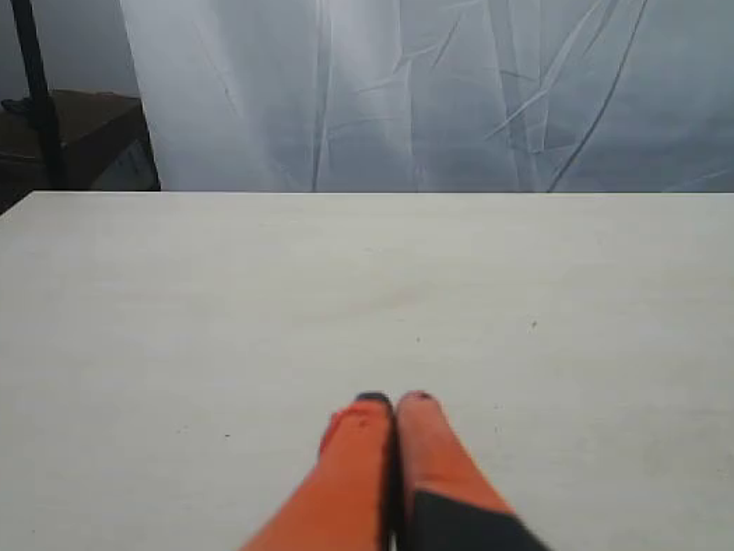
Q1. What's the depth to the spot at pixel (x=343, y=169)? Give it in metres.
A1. about 0.823 m

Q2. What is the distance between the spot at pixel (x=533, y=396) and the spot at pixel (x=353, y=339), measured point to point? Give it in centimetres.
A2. about 13.0 cm

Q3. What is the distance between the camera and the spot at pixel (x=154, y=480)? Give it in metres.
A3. about 0.376 m

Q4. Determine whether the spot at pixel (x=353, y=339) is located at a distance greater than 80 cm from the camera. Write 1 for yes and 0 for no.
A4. 0

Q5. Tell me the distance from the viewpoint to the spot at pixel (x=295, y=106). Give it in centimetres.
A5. about 78.7 cm

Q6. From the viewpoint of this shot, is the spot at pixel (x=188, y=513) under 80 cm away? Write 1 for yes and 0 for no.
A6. 1

